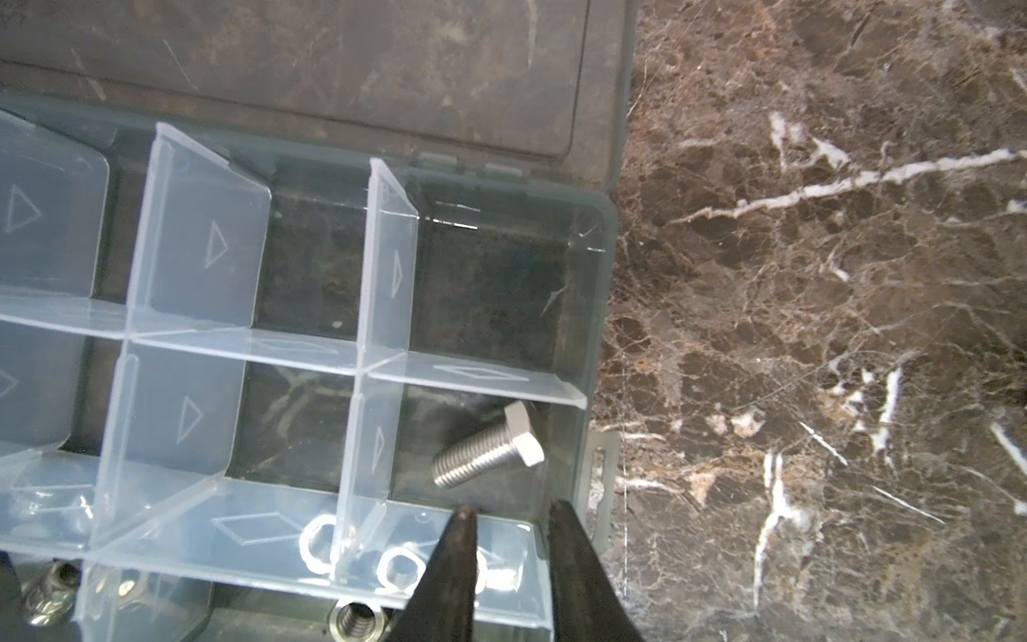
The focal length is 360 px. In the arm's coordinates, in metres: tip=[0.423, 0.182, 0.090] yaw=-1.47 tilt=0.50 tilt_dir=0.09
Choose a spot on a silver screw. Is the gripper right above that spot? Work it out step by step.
Silver screw: pixel (488, 444)
Where the gripper would land: (509, 454)
Offset right in the image: about -0.009 m
Offset up in the image: about 0.003 m
Image right, in the arm's axes = (cos(yaw), sin(yaw)) = (cos(-1.47), sin(-1.47)) = (0.101, -0.995)
Image up, in the arm's axes = (-sin(yaw), cos(yaw)) = (0.995, 0.101)
Move = offset right * image right + offset up * image up = -0.009 * (0.101, -0.995) + 0.003 * (0.995, 0.101) = (0.002, 0.009) m
New position = tip + move = (0.423, 0.182) + (0.002, 0.009) = (0.425, 0.191) m
Distance to move = sqrt(0.002^2 + 0.009^2) = 0.009 m
Lined up (within 0.02 m)? 0.009 < 0.02, so yes
